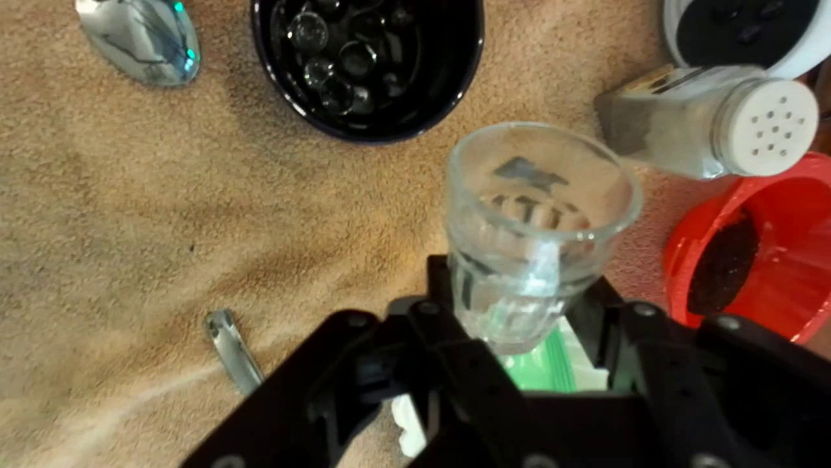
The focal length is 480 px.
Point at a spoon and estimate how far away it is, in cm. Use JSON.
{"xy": [139, 31], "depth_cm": 21.9}
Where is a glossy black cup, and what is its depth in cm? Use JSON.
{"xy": [448, 26], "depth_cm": 20.1}
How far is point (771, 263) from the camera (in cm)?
33.0
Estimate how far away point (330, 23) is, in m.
0.243
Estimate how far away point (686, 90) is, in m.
0.222
